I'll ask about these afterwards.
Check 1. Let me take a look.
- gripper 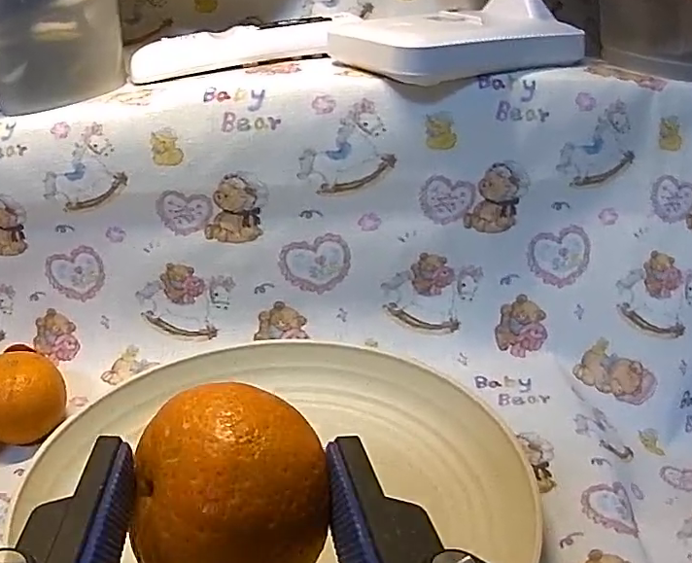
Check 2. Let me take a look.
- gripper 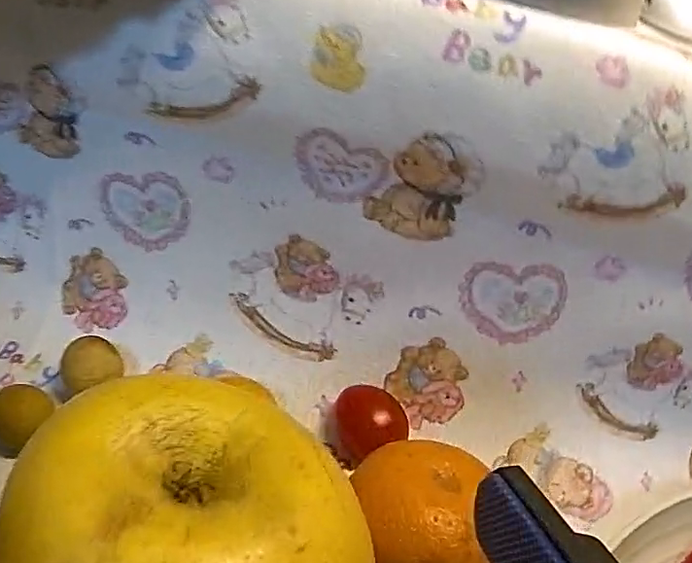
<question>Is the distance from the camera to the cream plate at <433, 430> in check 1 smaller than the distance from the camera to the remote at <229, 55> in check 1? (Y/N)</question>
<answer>Y</answer>
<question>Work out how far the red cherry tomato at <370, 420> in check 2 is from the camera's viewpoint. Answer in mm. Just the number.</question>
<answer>192</answer>
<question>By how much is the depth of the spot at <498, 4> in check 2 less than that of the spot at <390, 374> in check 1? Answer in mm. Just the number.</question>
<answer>115</answer>
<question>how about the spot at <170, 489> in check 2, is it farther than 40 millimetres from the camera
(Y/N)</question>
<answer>Y</answer>
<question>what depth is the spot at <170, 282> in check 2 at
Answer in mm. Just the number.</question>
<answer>216</answer>
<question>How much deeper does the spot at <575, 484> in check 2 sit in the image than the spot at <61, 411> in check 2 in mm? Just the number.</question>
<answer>88</answer>
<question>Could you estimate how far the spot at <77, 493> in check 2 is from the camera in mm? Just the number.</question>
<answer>91</answer>
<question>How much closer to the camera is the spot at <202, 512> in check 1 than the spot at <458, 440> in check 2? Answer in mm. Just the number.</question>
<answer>111</answer>
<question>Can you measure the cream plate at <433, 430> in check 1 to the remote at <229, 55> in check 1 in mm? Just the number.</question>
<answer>220</answer>
